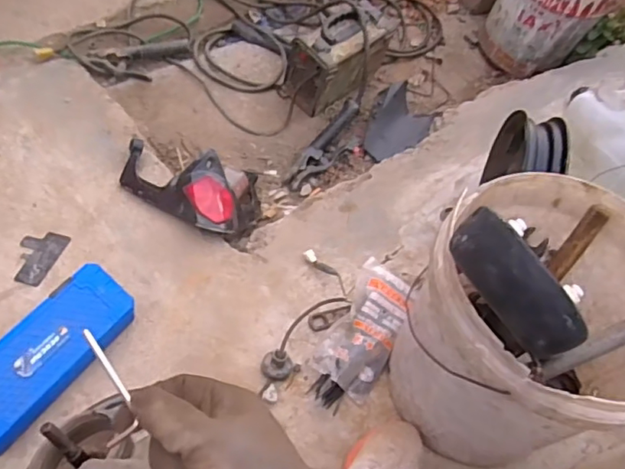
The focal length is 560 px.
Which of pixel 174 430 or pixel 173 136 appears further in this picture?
pixel 173 136

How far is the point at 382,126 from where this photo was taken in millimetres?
1457

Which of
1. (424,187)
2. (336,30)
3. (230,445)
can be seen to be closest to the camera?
(230,445)

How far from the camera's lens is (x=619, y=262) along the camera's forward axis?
785 mm

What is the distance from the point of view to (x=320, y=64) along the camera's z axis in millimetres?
1354

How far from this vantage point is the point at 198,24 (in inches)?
61.44

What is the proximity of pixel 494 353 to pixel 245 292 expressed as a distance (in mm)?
512

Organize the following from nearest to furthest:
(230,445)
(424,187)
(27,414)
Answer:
(230,445)
(27,414)
(424,187)

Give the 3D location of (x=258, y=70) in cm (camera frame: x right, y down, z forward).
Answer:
(-15.2, -45.1, 153.2)

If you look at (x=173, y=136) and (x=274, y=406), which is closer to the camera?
(x=274, y=406)

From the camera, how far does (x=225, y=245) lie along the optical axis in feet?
3.63

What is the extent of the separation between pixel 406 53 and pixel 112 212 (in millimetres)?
1021

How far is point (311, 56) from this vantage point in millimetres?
1362

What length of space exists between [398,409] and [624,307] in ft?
1.19

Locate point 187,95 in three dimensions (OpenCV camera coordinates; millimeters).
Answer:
(-330, -363, 1438)

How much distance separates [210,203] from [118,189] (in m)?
0.20

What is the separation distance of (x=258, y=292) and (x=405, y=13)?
1114mm

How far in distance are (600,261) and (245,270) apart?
0.58 metres

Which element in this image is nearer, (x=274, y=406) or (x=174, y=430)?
(x=174, y=430)

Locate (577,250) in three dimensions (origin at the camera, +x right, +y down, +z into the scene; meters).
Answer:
(0.355, 0.022, 0.771)

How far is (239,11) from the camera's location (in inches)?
64.09

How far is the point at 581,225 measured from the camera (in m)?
0.76

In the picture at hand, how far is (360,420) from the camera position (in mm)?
897
